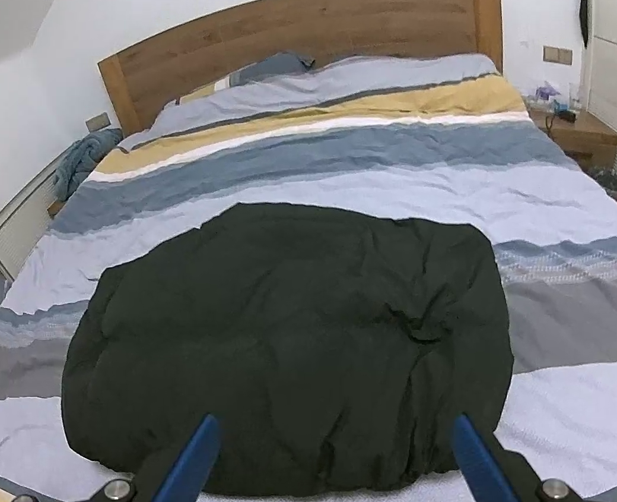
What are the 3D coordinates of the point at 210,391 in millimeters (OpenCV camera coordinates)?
(-102, 139, 344)

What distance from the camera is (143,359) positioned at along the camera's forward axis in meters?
0.376

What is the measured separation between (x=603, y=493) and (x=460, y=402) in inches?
8.56

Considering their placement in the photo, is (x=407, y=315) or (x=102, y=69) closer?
(x=407, y=315)

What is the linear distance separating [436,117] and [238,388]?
1.060 m

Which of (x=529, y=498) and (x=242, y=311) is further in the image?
(x=242, y=311)

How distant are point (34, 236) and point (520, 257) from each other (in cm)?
206.7

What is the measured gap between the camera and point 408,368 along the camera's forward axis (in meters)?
0.332

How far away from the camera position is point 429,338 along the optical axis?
0.342 metres

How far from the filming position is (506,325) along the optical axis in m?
0.363

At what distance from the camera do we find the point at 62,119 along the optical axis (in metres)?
1.600

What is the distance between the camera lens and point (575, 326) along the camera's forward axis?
40.8 centimetres

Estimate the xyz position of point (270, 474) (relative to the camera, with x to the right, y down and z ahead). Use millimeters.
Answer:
(-40, 208, 298)

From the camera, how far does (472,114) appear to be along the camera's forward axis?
1073mm

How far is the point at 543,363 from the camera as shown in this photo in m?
0.378

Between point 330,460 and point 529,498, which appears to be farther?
point 330,460

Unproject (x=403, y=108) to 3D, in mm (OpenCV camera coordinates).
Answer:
(307, -491, 1145)

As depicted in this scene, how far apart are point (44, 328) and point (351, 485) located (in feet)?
2.445

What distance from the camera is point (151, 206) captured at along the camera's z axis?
0.965 metres

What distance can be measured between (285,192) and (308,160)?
16.0 centimetres

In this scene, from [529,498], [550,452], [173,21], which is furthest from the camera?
[173,21]

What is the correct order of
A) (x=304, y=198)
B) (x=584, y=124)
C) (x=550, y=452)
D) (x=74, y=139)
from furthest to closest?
(x=74, y=139) → (x=584, y=124) → (x=304, y=198) → (x=550, y=452)

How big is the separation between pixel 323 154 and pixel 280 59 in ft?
2.418
